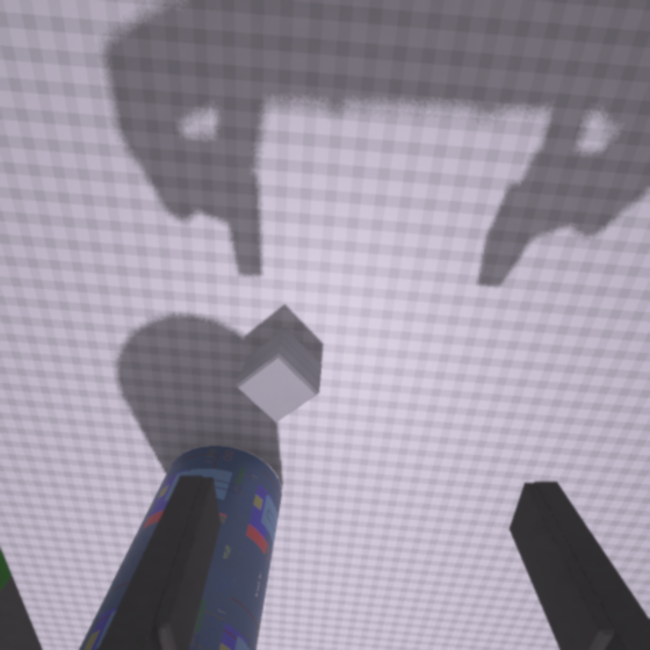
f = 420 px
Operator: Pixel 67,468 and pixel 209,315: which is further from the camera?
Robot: Pixel 67,468.
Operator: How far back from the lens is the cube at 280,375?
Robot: About 14.4 cm.
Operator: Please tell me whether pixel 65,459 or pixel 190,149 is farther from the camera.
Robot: Pixel 65,459.
